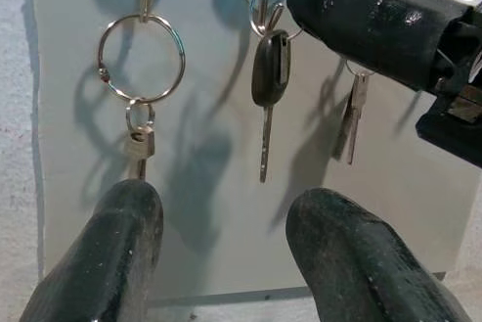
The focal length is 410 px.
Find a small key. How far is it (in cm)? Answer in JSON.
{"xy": [141, 140], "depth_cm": 20.1}
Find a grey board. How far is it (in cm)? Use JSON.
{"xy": [224, 247], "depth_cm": 24.0}
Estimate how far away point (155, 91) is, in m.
0.199
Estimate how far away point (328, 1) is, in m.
0.158
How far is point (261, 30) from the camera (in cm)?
20.6
